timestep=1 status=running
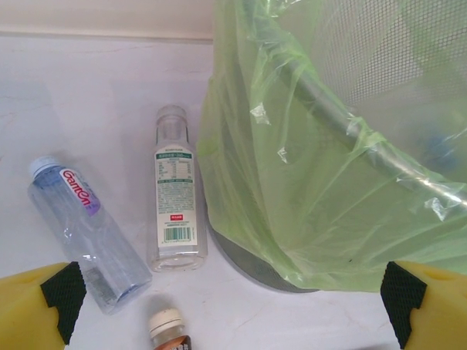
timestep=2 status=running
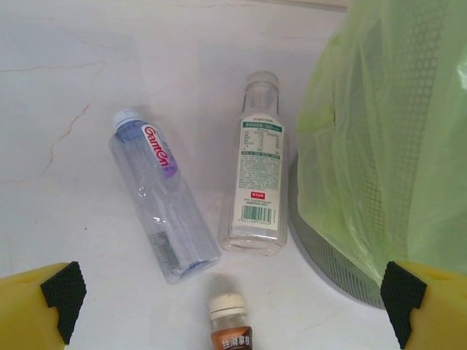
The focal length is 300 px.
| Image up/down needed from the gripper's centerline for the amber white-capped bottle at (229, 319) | Down |
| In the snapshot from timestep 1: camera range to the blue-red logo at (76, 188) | 308 mm |
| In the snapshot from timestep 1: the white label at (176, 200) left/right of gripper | Left |
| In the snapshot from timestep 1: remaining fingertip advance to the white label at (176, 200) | 194 mm |
